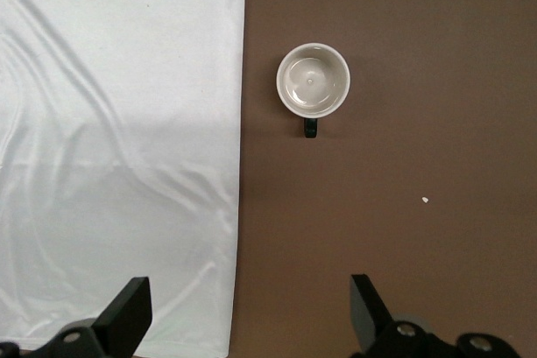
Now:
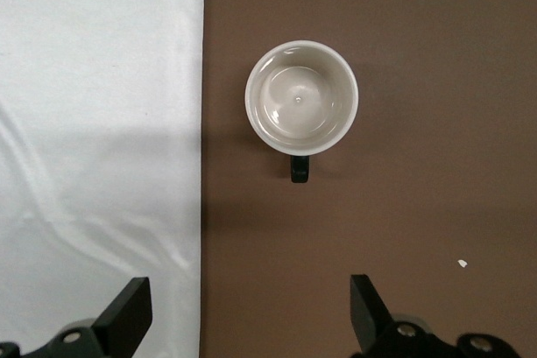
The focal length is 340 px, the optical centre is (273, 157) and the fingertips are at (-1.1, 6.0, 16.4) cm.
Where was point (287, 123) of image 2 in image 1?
[302, 97]
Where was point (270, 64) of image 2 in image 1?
[291, 57]
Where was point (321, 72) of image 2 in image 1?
[326, 62]
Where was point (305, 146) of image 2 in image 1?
[314, 112]
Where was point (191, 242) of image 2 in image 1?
[232, 182]
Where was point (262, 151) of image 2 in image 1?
[284, 117]
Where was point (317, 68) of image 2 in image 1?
[323, 60]
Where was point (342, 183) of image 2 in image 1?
[340, 140]
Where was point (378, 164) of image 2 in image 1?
[365, 127]
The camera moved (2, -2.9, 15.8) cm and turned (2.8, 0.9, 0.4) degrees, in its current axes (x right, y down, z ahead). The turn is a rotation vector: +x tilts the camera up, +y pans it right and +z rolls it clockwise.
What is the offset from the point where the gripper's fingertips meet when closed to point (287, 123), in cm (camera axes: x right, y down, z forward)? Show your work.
Same point in image 1: (302, 97)
Lens distortion: small
Without the rotation = (302, 97) rotated by (-2.8, -0.9, -0.4) degrees = (296, 114)
Disparity in x = 296 − 287 = 9 px, too small to triangulate
Estimated depth ≈ 36.7 cm
Right of the camera = (x − centre x) × depth ÷ focal length = (287 − 273) × 36.7 ÷ 340 = 1.5 cm
Down from the camera = (y − centre y) × depth ÷ focal length = (123 − 157) × 36.7 ÷ 340 = -3.7 cm
From the fingertips = (right, down, depth) − fingertips = (1.5, -3.7, 36.7) − (-1.1, 6.0, 16.4) = (2.6, -9.7, 20.3) cm
If I closed now, would that point be between the fingertips? no
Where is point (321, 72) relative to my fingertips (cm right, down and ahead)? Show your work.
Same point in image 1: (326, 62)
Lens distortion: small
Without the rotation = (326, 62) rotated by (-2.8, -0.9, -0.4) degrees = (319, 80)
Disparity in y = 80 − 72 = 8 px, too small to triangulate
Estimated depth ≈ 34.9 cm
Right of the camera = (x − centre x) × depth ÷ focal length = (321 − 273) × 34.9 ÷ 340 = 4.9 cm
Down from the camera = (y − centre y) × depth ÷ focal length = (72 − 157) × 34.9 ÷ 340 = -8.7 cm
From the fingertips = (right, down, depth) − fingertips = (4.9, -8.7, 34.9) − (-1.1, 6.0, 16.4) = (6.0, -14.7, 18.5) cm
If I closed now, would that point be between the fingertips? no
